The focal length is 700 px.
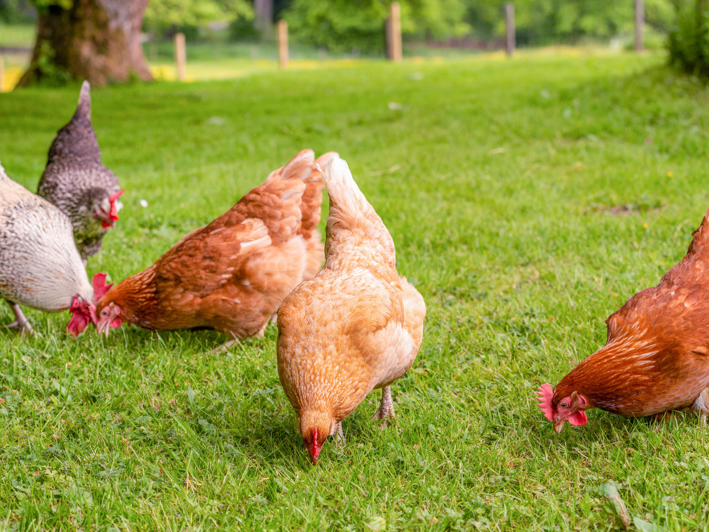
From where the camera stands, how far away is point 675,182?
626 centimetres

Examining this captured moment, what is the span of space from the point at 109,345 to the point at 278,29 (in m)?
28.9

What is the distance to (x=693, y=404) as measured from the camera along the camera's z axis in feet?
10.2

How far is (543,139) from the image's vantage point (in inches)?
330

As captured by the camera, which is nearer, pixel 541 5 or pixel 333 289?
pixel 333 289

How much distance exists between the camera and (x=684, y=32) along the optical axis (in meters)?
9.98

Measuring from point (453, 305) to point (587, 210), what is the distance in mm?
2200

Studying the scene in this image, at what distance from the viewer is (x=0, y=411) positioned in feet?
11.0

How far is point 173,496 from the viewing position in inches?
107

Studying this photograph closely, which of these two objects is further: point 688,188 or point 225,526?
point 688,188

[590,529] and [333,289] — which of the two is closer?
[590,529]

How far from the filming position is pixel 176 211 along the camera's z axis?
6229mm

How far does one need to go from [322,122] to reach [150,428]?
316 inches

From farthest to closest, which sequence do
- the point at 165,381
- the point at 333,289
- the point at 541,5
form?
the point at 541,5
the point at 165,381
the point at 333,289

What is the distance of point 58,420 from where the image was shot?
3.28 m

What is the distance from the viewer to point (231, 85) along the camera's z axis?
1714cm

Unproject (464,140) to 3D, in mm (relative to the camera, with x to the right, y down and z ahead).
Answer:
(1361, -1547, 8673)

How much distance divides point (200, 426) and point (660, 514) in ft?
6.32

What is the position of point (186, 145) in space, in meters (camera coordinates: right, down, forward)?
(-2.27, -1.62, 9.38)

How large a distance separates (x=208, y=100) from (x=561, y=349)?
37.2 feet

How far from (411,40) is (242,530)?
47.3 metres

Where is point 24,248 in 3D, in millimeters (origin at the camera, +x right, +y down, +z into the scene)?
(-1915, -101, 4051)

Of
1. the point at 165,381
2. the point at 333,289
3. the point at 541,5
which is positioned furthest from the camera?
the point at 541,5
